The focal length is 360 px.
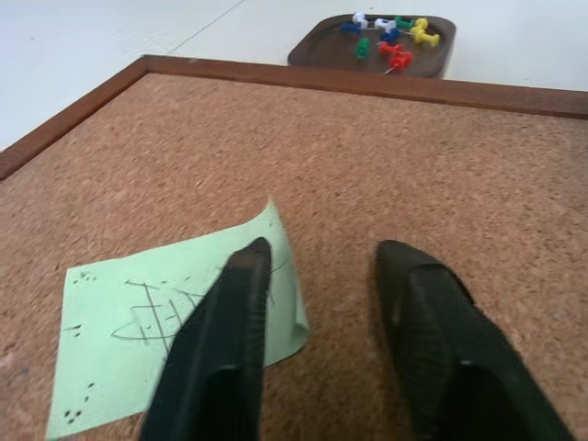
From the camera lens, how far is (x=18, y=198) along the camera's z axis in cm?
14.6

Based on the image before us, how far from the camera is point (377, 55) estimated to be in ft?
0.653

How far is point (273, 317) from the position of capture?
0.318ft

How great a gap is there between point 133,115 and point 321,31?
0.427ft

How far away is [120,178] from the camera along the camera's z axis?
0.148 metres

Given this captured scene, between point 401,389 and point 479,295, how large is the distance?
34 mm

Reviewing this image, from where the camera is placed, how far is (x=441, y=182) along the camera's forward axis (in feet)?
0.413

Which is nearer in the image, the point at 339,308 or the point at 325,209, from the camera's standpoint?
the point at 339,308

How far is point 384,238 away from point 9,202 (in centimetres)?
14.8

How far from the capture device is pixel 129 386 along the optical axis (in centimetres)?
8.9

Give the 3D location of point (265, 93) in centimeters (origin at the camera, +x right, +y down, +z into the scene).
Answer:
(-1.4, -6.6, 18.3)

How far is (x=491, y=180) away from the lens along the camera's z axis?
124mm

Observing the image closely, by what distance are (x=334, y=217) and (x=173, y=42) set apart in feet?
0.722

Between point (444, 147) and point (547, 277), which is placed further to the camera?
point (444, 147)

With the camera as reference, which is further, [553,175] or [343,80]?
[343,80]

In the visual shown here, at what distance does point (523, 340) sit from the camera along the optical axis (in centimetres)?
8.6

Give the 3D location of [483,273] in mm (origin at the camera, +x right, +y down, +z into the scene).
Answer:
(52, 14, 100)
